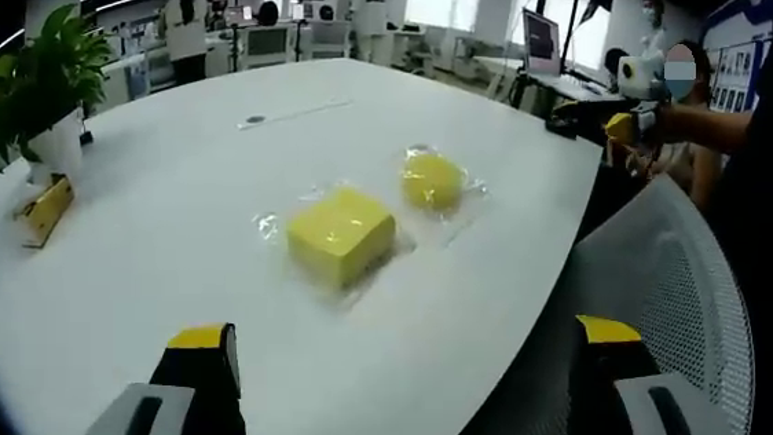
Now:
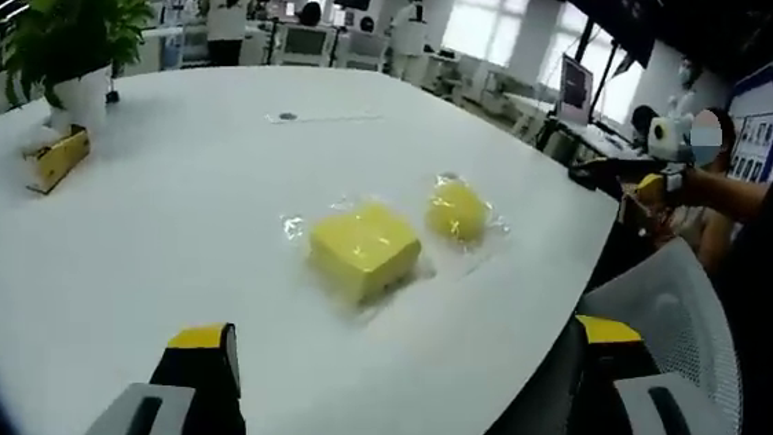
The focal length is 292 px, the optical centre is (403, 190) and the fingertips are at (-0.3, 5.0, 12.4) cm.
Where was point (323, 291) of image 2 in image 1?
[306, 282]
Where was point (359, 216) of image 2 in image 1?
[330, 203]
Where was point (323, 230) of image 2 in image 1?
[297, 223]
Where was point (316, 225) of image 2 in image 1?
[290, 220]
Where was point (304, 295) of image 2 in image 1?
[287, 289]
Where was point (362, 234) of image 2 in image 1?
[334, 220]
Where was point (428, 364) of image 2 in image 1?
[418, 338]
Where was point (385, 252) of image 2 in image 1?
[358, 233]
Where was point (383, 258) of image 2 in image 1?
[355, 239]
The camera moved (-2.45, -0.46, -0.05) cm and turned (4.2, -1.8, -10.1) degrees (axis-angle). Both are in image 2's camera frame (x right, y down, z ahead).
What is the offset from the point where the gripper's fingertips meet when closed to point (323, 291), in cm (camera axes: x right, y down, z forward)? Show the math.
Same point in image 1: (306, 282)
Lens distortion: too large to triangulate
Estimated depth: about 24.4 cm
Right of the camera: about -7.2 cm
Down from the camera: about 9.0 cm
From the fingertips = (right, down, depth) - fingertips = (-7.2, 9.0, 24.4) - (-0.3, 5.0, 12.4) = (-6.9, 4.0, 12.0) cm
Between the fingers? no
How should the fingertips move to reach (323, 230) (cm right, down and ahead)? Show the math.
Same point in image 1: (297, 223)
Lens distortion: too large to triangulate
Estimated depth: about 25.5 cm
Right of the camera: about -7.2 cm
Down from the camera: about 3.6 cm
From the fingertips = (right, down, depth) - fingertips = (-7.2, 3.6, 25.5) - (-0.3, 5.0, 12.4) = (-6.9, -1.4, 13.1) cm
Between the fingers? no
